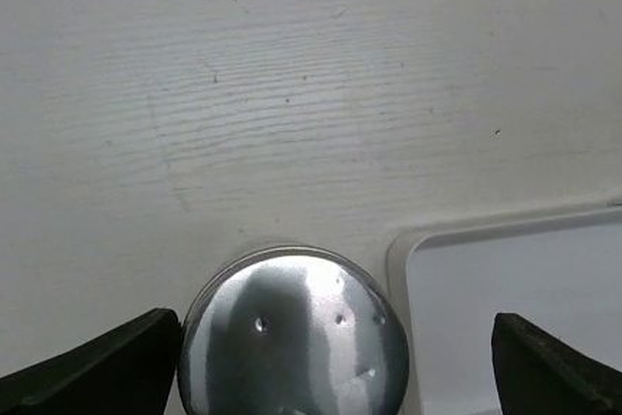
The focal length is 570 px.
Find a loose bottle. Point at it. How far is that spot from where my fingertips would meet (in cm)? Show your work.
Where the fingertips would meet: at (332, 324), depth ≈ 14.9 cm
Loose bottle: at (293, 362), depth ≈ 13.7 cm
Forward = object depth - fingertip depth = 13.7 - 14.9 = -1.2 cm
Right of the fingertips ≈ -0.9 cm
Down from the fingertips ≈ 0.8 cm
Straight-line distance = √(forward² + right² + down²) = √((-1.2)² + (-0.9)² + 0.8²) = 1.7 cm
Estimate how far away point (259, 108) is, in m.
0.276
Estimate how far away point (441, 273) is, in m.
0.293
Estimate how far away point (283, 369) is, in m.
0.137
